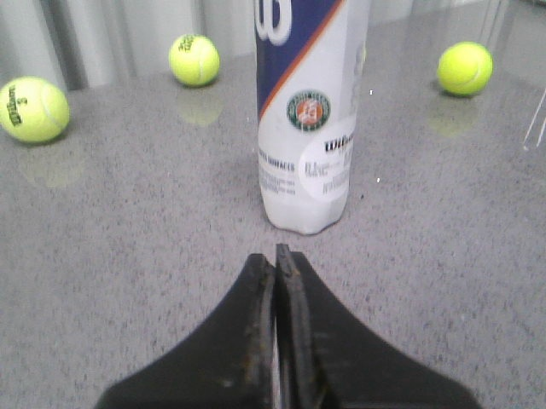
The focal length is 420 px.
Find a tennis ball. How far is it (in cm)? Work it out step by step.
Location: (35, 111)
Edge pixels: (34, 77), (34, 141)
Size in the image = 141 − 77 = 64 px
Actual size ≈ 6.6 cm
Depth = focal length × actual size ÷ size in the image = 420 × 6.6 ÷ 64 = 43.3 cm
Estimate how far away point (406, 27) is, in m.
0.804
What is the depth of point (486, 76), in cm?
51.2
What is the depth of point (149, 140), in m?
0.463
